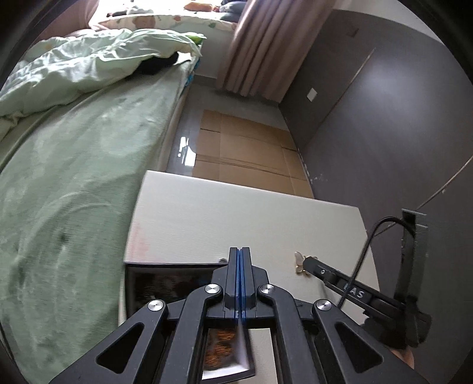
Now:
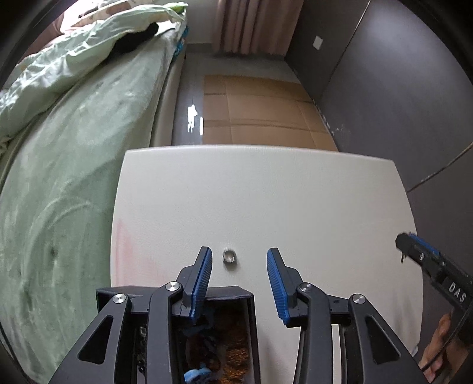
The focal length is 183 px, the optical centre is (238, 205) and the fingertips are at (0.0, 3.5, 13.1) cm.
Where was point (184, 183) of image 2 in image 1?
[192, 206]
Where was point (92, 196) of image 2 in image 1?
[111, 199]
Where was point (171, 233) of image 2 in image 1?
[181, 241]
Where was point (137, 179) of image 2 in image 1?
[155, 195]
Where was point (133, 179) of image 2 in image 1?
[152, 194]
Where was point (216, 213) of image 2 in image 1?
[215, 232]
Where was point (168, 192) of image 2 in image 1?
[180, 210]
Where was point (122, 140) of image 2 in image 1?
[141, 159]
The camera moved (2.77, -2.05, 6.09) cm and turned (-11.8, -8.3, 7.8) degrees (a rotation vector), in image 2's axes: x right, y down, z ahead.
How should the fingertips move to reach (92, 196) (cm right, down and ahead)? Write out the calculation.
In image 1: (111, 199)
Lens distortion: too large to triangulate
Depth by eye: about 16.2 cm
Right of the camera: about -17.0 cm
Down from the camera: about -1.0 cm
Offset = (right, down, depth) - fingertips = (-17.0, -1.0, 16.2) - (0.0, 3.5, 13.1) = (-17.0, -4.5, 3.1) cm
Would closing now pinch that exact spot? no
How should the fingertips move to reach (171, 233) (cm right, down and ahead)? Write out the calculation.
In image 1: (181, 241)
Lens distortion: small
With the camera's turn undone = (181, 241) rotated by (11.8, 8.3, -7.8) degrees = (213, 208)
Disparity in x = 213 - 171 = 42 px
Pixels from centre = 213 - 238 = -25 px
Depth = (focal length * move right - pixels from centre * move ahead) / disparity = (183 * 2.77 - (-25) * 6.09) / 42 = (506.91 - (-152.25)) / 42 = 659.16 / 42 = 15.7 cm
Right of the camera: about -6.0 cm
Down from the camera: about 2.6 cm
Offset = (right, down, depth) - fingertips = (-6.0, 2.6, 15.7) - (0.0, 3.5, 13.1) = (-6.0, -0.9, 2.6) cm
Would closing now pinch that exact spot? no
